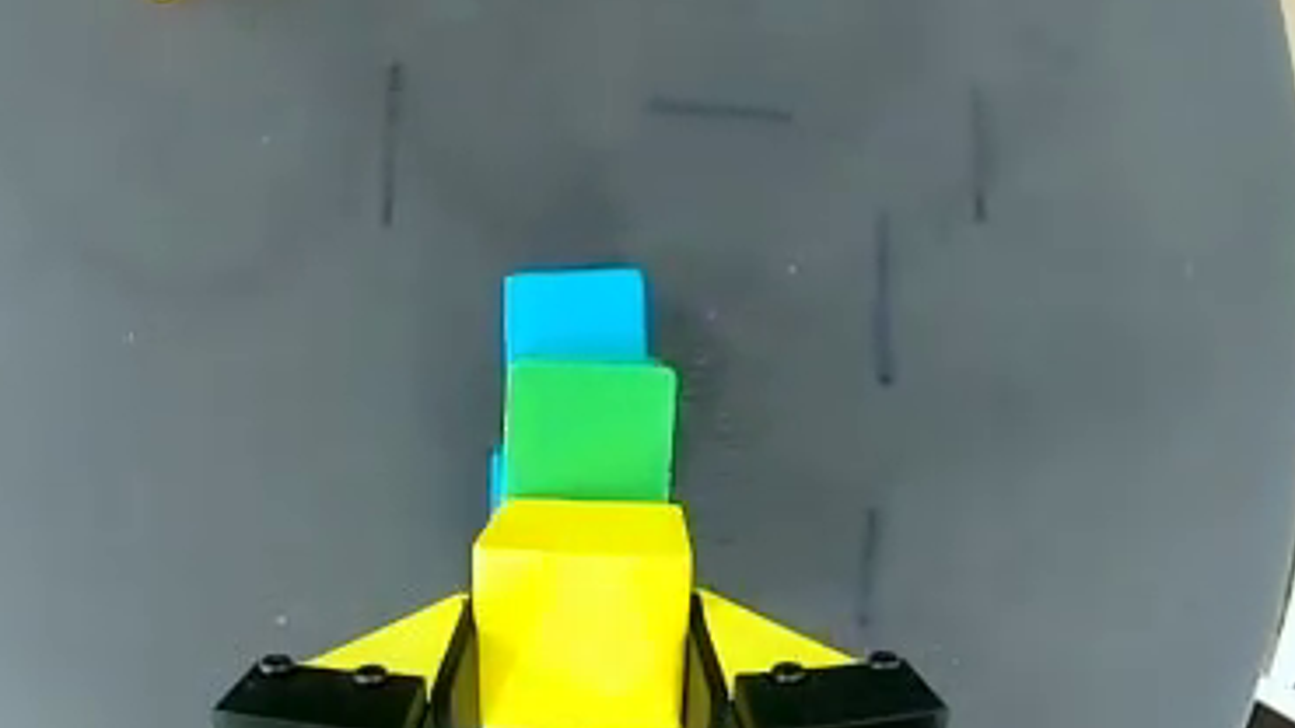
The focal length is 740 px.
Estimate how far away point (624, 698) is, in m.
0.10
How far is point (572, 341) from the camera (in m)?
0.16
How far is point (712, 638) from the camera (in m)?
0.09
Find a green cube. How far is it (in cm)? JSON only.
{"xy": [589, 421], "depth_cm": 12.8}
